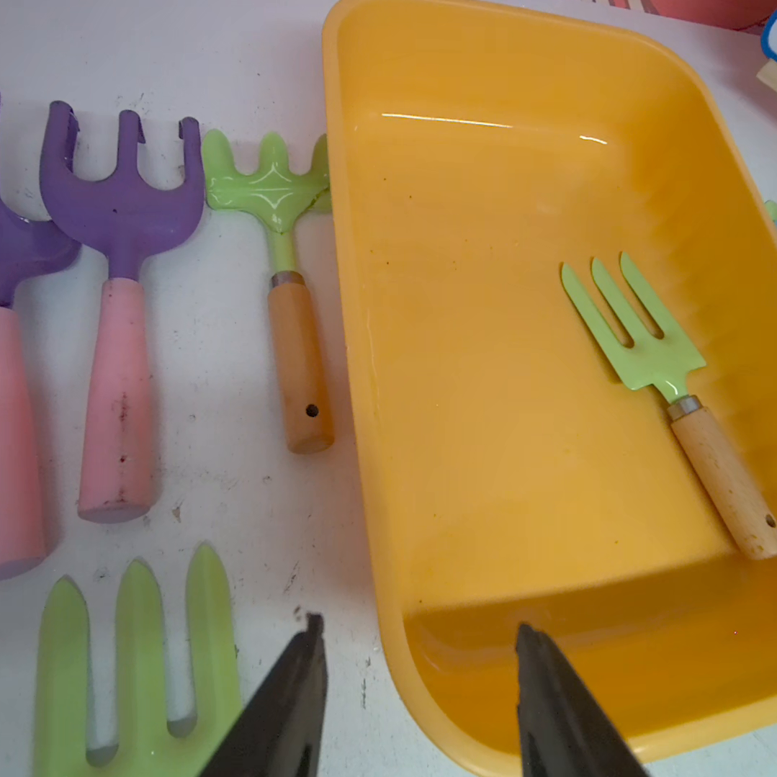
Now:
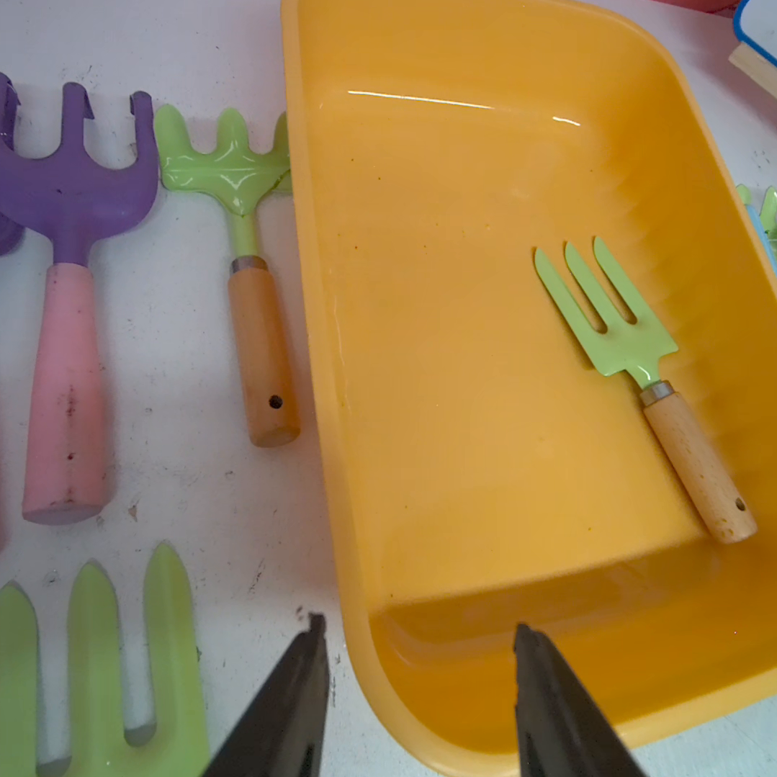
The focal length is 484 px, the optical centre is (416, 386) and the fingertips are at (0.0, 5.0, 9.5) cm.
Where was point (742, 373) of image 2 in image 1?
[771, 388]
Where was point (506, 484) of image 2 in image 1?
[533, 495]
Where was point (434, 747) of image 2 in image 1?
[470, 750]
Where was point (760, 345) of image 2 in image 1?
out of view
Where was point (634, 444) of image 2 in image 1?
[661, 458]
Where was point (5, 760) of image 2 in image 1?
[58, 745]
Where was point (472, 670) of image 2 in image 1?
[499, 676]
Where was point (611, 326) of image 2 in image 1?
[637, 341]
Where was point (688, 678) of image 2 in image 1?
[716, 692]
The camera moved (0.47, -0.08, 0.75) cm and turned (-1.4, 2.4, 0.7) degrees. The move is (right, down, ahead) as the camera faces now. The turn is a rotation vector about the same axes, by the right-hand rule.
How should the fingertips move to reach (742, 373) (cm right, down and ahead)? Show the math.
Same point in image 1: (771, 388)
Lens distortion: small
Corrected for the turn = (771, 388) rotated by (1.4, -2.4, -0.7) degrees = (741, 372)
Shift in x = 741 - 742 = -1 px, too small to triangulate
Depth by eye ≈ 27.5 cm
Right of the camera = (x - centre x) * depth / focal length = (742 - 416) * 27.5 / 484 = 18.5 cm
Down from the camera = (y - centre y) * depth / focal length = (373 - 386) * 27.5 / 484 = -0.7 cm
Offset = (right, down, depth) - fingertips = (18.5, -0.7, 27.5) - (0.0, 5.0, 9.5) = (18.5, -5.7, 18.0) cm
Between the fingers? no
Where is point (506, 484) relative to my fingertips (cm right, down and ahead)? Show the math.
Same point in image 1: (533, 495)
Lens distortion: small
Corrected for the turn = (533, 495) rotated by (1.4, -2.4, -0.7) degrees = (512, 480)
Shift in x = 512 - 506 = 6 px, too small to triangulate
Depth by eye ≈ 25.1 cm
Right of the camera ≈ 4.6 cm
Down from the camera ≈ 4.8 cm
Offset = (right, down, depth) - fingertips = (4.6, 4.8, 25.1) - (0.0, 5.0, 9.5) = (4.6, -0.2, 15.6) cm
Between the fingers? no
